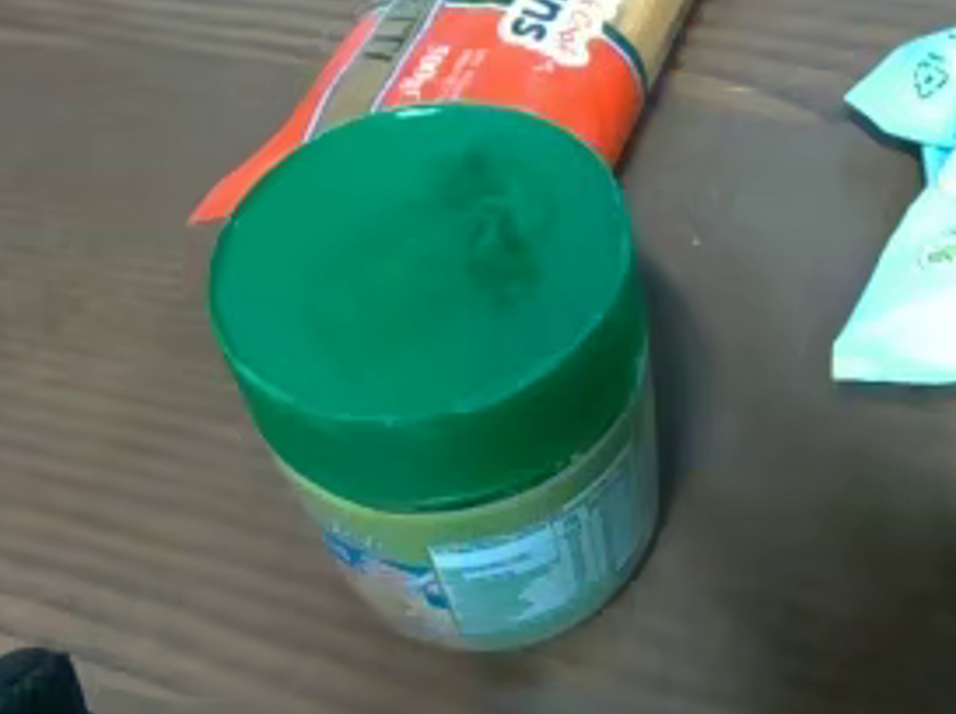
Q: how wide would u say the green-lidded jar is
Measure in meters.
A: approximately 0.059 meters
